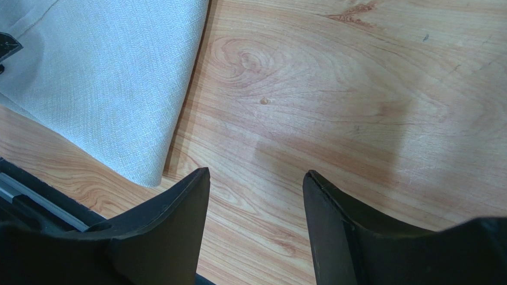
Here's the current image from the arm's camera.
[request] In 3D, how far are the fingertips from the large beige woven napkin located at <93, 80> (m)? Reply in plain English.
[reply] From the end effector fingertips to the large beige woven napkin located at <93, 80> it is 0.155 m.
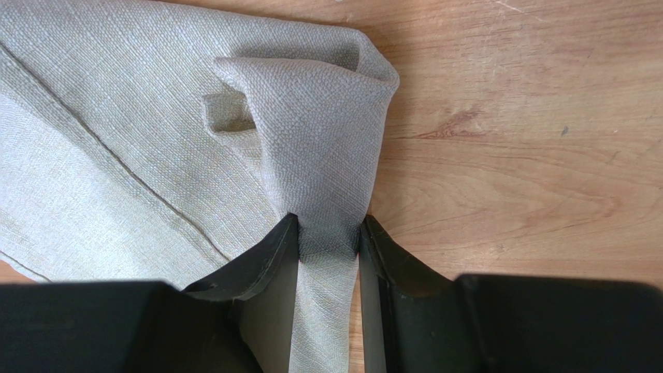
[request] In 3D, how far are the fingertips from the large beige woven napkin located at <192, 115> (m)? Reply in plain English.
[reply] From the end effector fingertips to the large beige woven napkin located at <192, 115> it is 0.073 m.
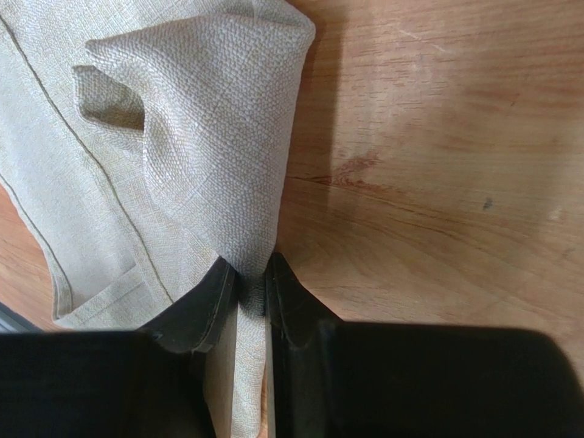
[request] In 3D, how far are the fingertips from the large beige woven napkin located at <94, 160> (m)? Reply in plain English.
[reply] From the end effector fingertips to the large beige woven napkin located at <94, 160> it is 0.101 m.
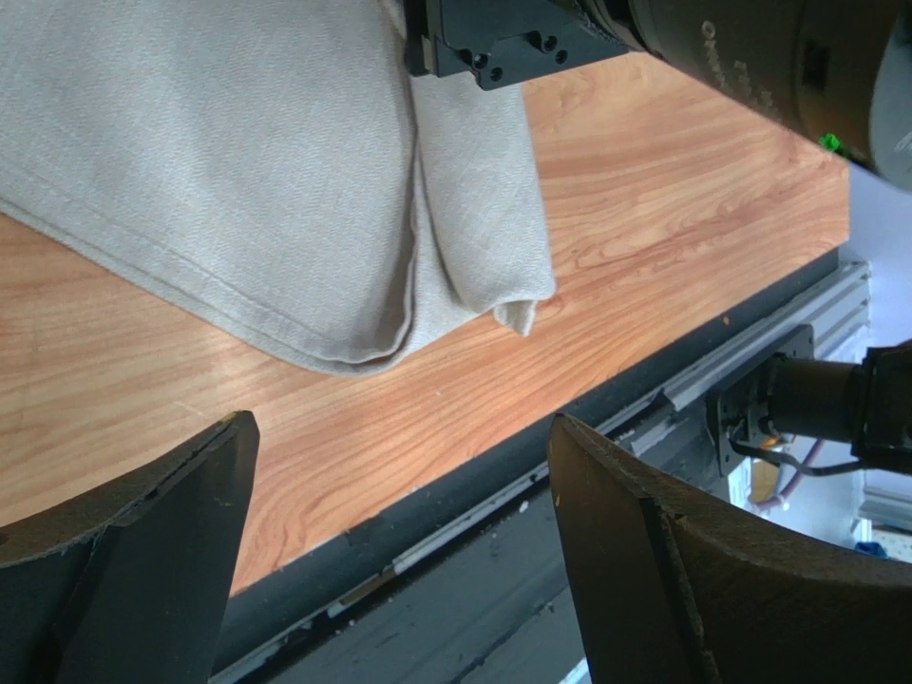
[request] In 3D, how far are the fingertips from the black strip located at <288, 597> (m)? Reply in plain English.
[reply] From the end effector fingertips to the black strip located at <288, 597> it is 0.144 m.
